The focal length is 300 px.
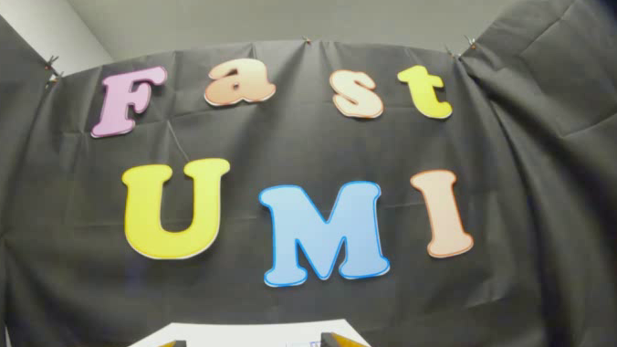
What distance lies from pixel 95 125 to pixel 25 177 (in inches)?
14.35

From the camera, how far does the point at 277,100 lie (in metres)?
0.983

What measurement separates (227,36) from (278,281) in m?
2.451

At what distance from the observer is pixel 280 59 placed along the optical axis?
1.069 meters

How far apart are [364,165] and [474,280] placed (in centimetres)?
55.1

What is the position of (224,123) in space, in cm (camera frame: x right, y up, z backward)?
(-27.4, 19.3, -93.2)

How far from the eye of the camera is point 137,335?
0.595 meters

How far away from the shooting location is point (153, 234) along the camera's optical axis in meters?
0.725

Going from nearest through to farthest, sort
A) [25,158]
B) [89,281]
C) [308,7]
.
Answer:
[89,281] < [25,158] < [308,7]

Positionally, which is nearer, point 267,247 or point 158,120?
point 267,247

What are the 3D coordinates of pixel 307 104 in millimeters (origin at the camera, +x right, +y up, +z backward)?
(2, 266, -971)

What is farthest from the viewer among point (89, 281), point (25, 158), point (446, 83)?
point (446, 83)

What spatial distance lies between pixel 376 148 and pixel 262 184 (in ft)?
1.283

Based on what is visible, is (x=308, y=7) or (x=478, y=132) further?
(x=308, y=7)

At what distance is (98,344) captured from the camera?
0.551 metres

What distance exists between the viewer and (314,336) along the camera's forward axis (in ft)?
1.574

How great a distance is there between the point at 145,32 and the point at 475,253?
2.965 metres

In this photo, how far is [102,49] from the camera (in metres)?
2.076

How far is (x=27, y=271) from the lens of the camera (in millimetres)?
563

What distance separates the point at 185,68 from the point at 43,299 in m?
1.128

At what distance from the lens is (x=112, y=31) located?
1.971m

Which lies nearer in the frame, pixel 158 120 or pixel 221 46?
pixel 158 120

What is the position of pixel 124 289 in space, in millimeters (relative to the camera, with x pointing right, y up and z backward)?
(-510, -367, -639)
